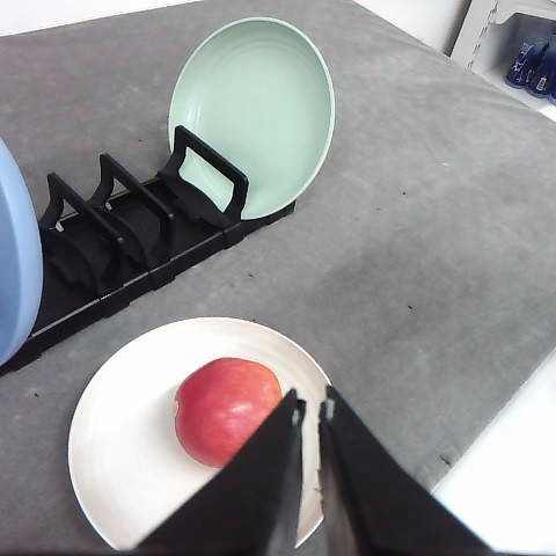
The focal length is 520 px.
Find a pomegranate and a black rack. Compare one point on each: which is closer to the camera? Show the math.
Pomegranate: pixel (225, 399), depth ≈ 36.3 cm
Black rack: pixel (96, 248), depth ≈ 50.4 cm
Depths: 36.3 < 50.4
Closer: pomegranate
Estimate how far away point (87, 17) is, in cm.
81.3
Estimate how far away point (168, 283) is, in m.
0.51
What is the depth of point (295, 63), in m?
0.54
